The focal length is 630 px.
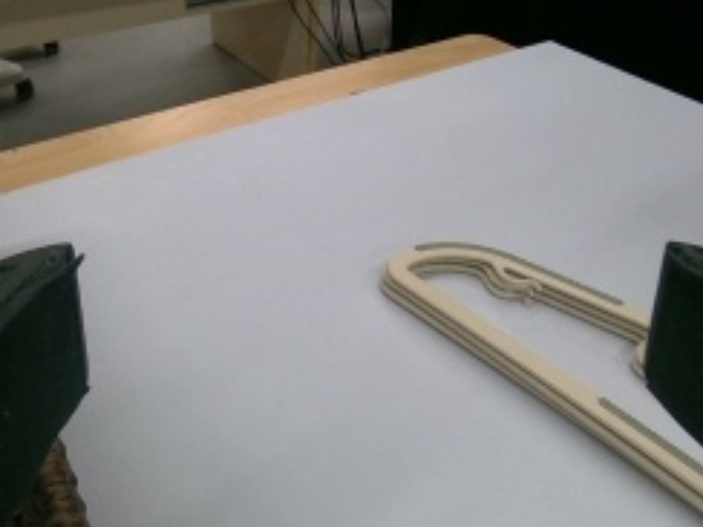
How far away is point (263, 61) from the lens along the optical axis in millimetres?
1955

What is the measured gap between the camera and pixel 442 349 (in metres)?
0.343

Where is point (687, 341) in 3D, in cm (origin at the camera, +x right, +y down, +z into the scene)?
(4.6, 1.1, 9.1)

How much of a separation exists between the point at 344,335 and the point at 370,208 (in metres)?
0.123

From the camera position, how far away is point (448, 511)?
273mm

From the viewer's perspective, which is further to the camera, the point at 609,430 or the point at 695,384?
the point at 609,430

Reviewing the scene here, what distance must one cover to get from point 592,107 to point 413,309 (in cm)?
34.0

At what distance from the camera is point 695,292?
0.089 m

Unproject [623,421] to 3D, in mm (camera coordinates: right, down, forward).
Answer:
(126, 74, 307)

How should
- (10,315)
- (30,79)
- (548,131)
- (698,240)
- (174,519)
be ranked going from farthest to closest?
(30,79) > (548,131) > (698,240) > (174,519) > (10,315)

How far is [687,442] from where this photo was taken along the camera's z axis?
31.3 centimetres

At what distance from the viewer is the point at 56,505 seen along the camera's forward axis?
13.5 centimetres

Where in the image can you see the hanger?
(494, 338)

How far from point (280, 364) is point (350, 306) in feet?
0.191

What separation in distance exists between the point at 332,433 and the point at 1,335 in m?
0.240

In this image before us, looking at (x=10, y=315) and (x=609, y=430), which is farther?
(x=609, y=430)

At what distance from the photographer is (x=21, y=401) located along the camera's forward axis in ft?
0.243

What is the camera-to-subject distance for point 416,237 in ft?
1.374
